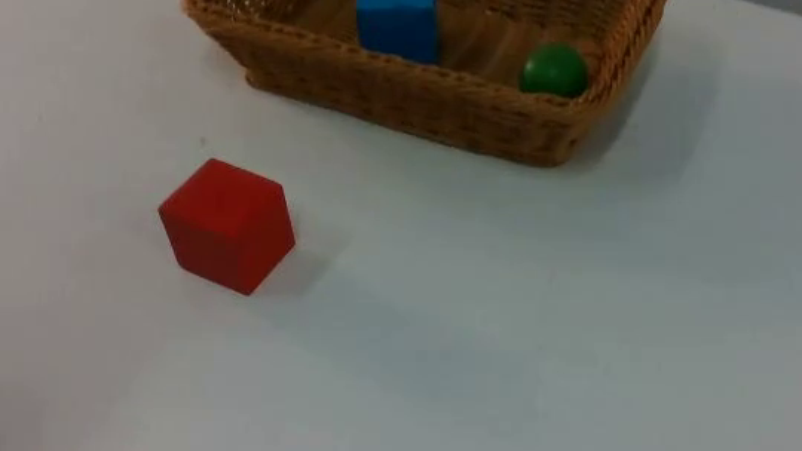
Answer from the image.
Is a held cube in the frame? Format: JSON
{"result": false}
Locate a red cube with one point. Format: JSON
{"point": [227, 224]}
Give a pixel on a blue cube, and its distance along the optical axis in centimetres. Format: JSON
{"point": [397, 11], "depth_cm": 59.1}
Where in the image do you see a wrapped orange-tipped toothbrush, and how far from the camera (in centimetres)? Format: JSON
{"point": null, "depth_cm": null}
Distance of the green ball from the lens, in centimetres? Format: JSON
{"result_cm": 57.1}
